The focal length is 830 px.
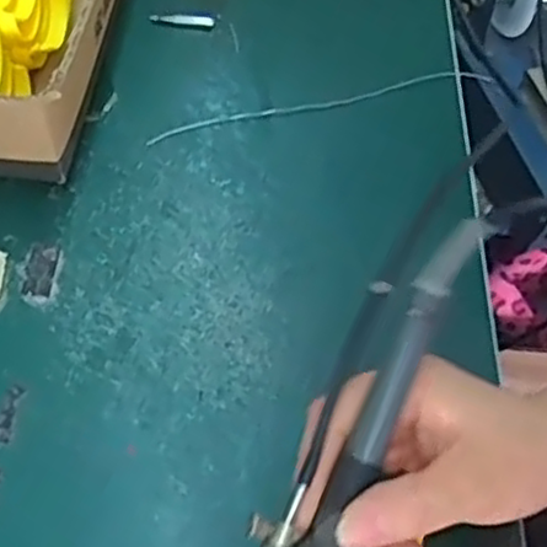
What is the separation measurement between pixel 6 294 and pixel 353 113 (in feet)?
0.748

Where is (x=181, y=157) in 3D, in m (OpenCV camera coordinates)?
(-0.054, -0.067, 0.473)

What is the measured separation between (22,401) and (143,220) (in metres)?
0.114

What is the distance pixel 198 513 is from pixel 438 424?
0.425 feet

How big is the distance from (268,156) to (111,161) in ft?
0.300

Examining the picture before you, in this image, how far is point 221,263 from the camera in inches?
17.50

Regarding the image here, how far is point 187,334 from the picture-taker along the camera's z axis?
16.71 inches

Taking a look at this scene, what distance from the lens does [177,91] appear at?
49.5 cm

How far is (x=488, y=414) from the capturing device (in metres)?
0.327

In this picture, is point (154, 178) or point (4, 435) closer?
point (4, 435)

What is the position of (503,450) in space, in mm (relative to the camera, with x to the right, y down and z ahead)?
(83, 63, 319)

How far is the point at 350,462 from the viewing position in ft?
1.005

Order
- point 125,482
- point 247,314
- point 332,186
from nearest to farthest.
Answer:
point 125,482 < point 247,314 < point 332,186

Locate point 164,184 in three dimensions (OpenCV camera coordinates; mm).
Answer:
(-63, -51, 465)

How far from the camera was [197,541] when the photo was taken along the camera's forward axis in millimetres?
381

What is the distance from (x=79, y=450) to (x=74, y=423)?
0.51 inches

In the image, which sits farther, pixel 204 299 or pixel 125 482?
pixel 204 299

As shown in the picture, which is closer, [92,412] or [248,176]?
[92,412]

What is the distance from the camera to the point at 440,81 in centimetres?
51.0

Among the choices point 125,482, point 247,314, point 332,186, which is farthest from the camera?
point 332,186

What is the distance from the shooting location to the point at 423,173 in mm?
482

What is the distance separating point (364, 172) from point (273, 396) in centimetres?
14.6

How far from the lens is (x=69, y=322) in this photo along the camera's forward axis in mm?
423
